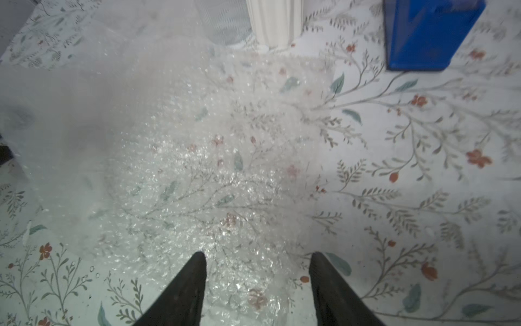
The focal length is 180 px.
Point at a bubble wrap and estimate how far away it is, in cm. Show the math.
Position in the image: (161, 144)
Endpoints: (133, 275), (174, 37)
Span in the image = √((174 - 133)² + (275 - 37)²) = 242 px
True span ≈ 35.4 cm
Depth = focal length · true span / span in the image = 180 · 35.4 / 242 = 26.3 cm
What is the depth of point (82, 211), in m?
0.25
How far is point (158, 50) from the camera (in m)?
0.33
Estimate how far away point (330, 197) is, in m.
0.20
